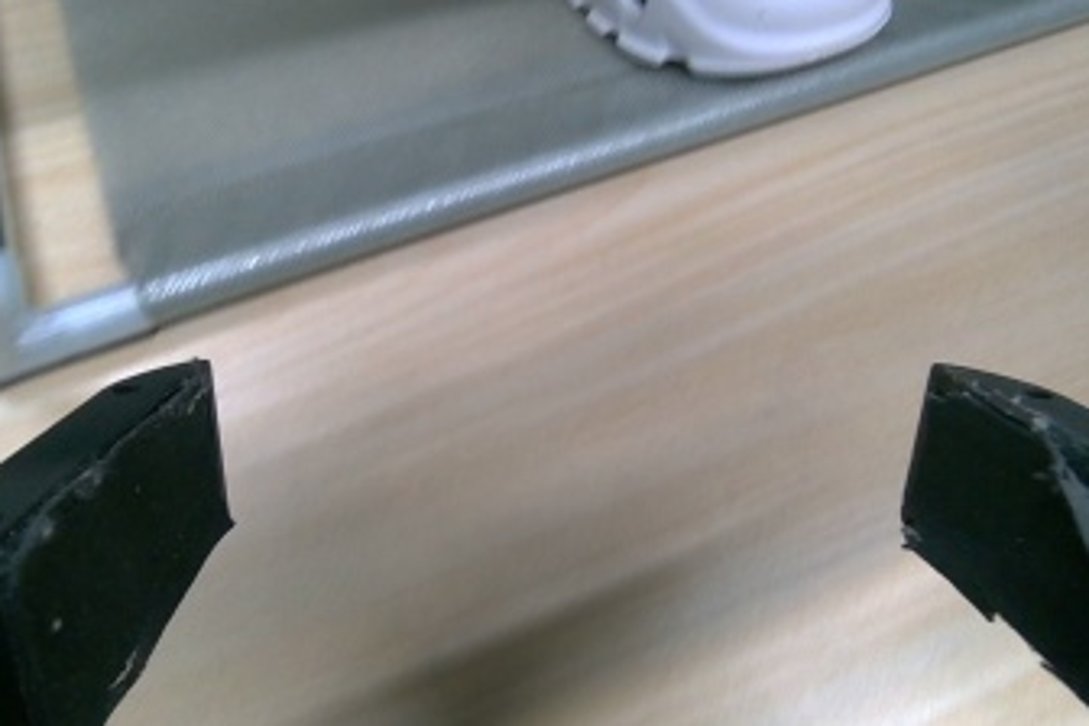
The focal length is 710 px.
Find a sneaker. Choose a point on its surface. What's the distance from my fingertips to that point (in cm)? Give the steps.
Where the fingertips would meet: at (559, 397), depth: about 11.4 cm
Sneaker: at (740, 17), depth: about 16.8 cm
Ahead = object depth - fingertip depth = 16.8 - 11.4 = 5.4 cm
Right of the fingertips: about 4.8 cm
Down from the fingertips: about -8.7 cm
Total distance = sqrt(ahead^2 + right^2 + down^2) = sqrt(5.4^2 + 4.8^2 + (-8.7)^2) = 11.3 cm
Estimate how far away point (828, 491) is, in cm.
14.6
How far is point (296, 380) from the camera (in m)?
0.152
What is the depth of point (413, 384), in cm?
15.3
